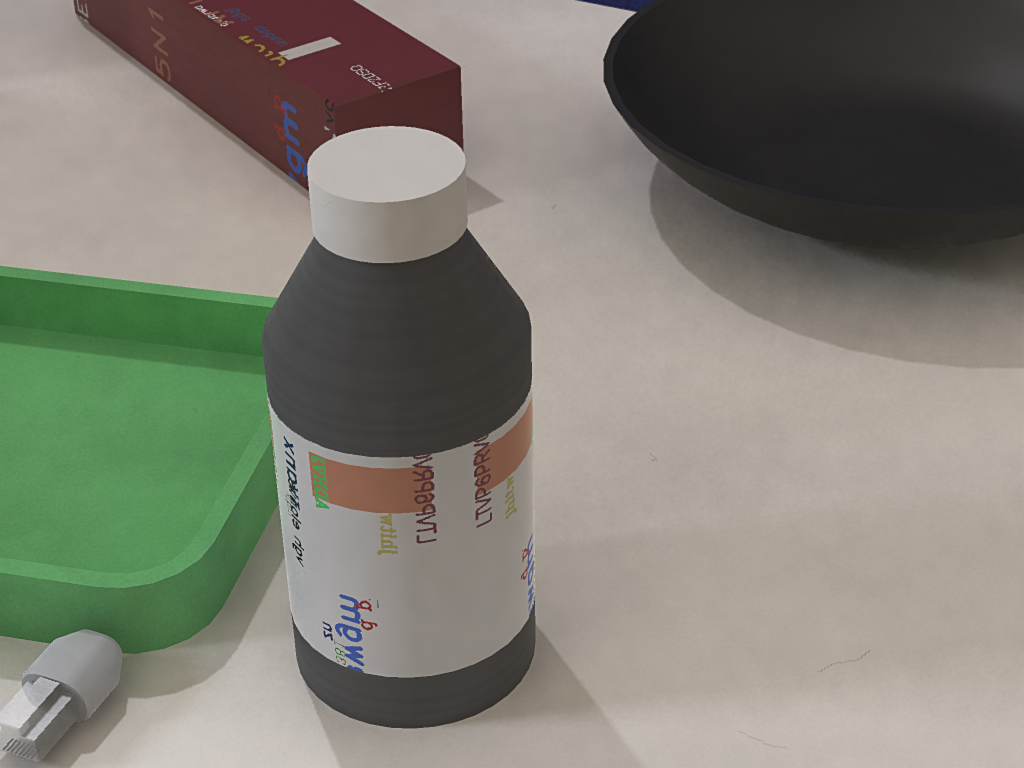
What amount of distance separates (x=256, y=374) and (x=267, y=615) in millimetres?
94

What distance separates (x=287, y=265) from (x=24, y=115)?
5.50 inches

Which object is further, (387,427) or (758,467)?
(758,467)

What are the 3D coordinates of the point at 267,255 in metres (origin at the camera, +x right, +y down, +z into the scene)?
(-0.073, -0.038, 0.576)

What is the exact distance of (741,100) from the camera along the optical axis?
636 millimetres

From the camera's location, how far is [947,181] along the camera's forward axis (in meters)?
0.597

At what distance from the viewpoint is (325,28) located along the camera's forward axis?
2.017 ft

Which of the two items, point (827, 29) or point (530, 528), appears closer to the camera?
point (530, 528)

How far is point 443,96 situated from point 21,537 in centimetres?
20.4

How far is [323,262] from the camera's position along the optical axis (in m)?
0.370

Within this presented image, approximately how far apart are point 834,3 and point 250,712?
0.353 m

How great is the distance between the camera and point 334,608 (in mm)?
401

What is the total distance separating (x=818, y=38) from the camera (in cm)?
65.5

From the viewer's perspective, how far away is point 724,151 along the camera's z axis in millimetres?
614

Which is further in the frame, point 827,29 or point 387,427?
point 827,29

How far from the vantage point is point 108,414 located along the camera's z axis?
50.6 cm

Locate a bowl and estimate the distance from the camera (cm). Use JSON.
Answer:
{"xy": [836, 112], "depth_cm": 63.6}

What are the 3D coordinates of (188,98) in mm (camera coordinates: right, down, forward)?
(-110, -97, 659)
